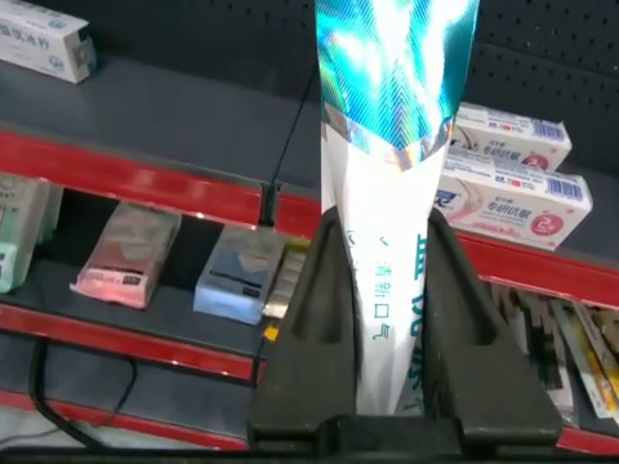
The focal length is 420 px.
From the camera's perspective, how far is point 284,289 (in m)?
0.777

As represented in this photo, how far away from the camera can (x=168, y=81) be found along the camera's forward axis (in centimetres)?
49.1

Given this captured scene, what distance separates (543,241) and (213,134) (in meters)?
0.337

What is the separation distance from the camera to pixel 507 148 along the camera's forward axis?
1.365ft

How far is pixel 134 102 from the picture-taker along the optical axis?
1.497 feet

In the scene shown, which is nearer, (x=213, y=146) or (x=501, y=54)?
(x=213, y=146)

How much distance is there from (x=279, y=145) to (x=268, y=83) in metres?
0.120

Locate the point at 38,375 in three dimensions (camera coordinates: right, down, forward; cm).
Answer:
(-66.6, 35.5, 110.0)

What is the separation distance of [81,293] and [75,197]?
207 millimetres

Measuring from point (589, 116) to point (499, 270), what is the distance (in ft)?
1.136

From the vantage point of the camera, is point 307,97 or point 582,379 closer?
point 307,97

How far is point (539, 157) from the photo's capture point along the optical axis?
1.371ft

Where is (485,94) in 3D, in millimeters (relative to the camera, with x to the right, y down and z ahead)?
(247, -193, 581)

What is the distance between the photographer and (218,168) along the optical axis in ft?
1.329

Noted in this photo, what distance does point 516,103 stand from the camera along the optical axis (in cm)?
57.0

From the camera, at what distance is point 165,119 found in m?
0.445

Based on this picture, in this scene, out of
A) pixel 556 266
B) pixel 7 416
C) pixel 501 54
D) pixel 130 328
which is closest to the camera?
pixel 556 266

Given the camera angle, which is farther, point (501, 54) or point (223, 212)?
point (501, 54)

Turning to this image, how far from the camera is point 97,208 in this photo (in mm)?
875

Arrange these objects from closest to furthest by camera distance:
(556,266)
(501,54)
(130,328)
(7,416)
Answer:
(556,266), (501,54), (130,328), (7,416)

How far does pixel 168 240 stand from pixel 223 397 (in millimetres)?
502

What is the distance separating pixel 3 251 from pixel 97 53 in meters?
0.435

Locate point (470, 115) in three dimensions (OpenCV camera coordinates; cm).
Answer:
(16.0, -11.6, 41.3)
